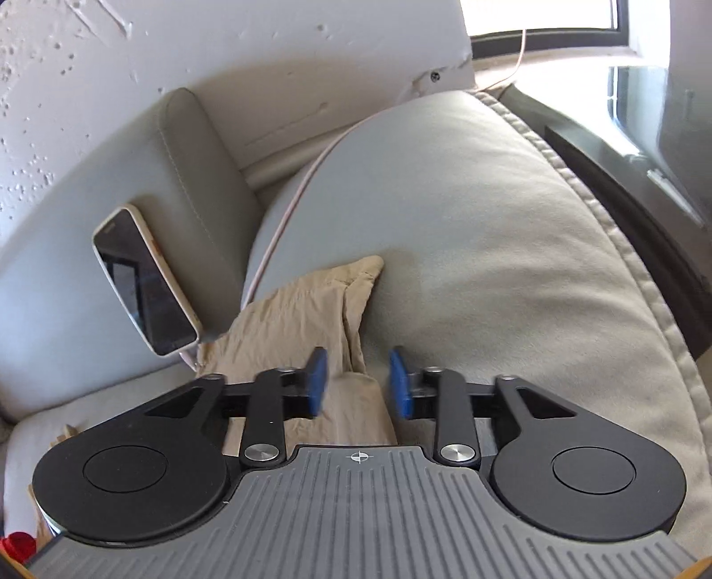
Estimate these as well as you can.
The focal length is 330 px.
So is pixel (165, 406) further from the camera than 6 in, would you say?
No.
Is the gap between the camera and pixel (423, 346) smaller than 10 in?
Yes.
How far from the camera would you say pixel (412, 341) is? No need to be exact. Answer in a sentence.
The estimated depth of pixel (412, 341) from the camera is 7 in.
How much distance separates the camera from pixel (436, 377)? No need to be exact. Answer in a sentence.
From where the picture was taken, pixel (436, 377) is about 4 in away.
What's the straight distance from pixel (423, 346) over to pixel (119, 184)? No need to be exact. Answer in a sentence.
The actual distance between pixel (423, 346) and pixel (119, 184) is close to 13 in.
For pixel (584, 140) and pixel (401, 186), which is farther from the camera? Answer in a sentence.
Ranking pixel (584, 140) and pixel (401, 186) by depth, the farther comes out as pixel (584, 140).
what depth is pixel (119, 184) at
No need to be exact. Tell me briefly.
The picture puts pixel (119, 184) at a depth of 10 in.
